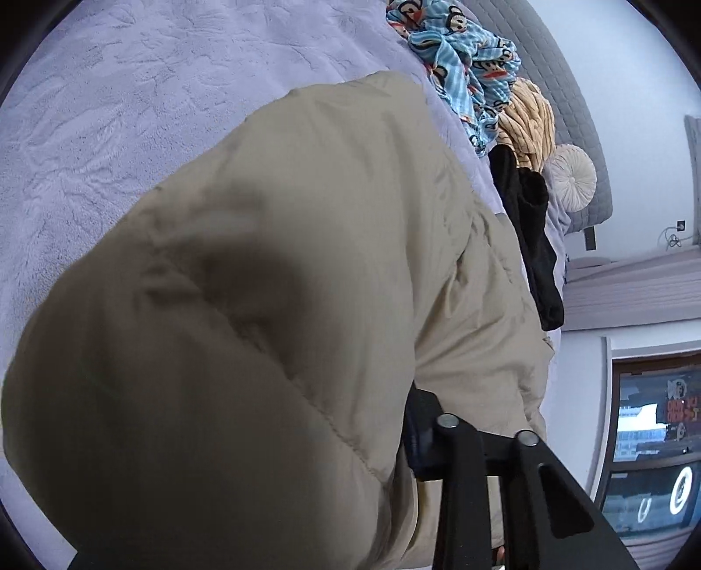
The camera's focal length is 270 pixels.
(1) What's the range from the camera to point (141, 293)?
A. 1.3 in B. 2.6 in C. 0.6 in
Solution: B
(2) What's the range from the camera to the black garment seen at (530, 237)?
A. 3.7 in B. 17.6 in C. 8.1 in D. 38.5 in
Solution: B
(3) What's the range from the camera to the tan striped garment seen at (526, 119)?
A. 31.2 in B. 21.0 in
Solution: B
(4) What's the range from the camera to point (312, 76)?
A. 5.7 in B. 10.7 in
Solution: A
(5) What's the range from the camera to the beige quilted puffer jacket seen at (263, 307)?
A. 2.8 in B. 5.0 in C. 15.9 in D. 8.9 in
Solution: A
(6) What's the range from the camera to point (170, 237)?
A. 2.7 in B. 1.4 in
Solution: A
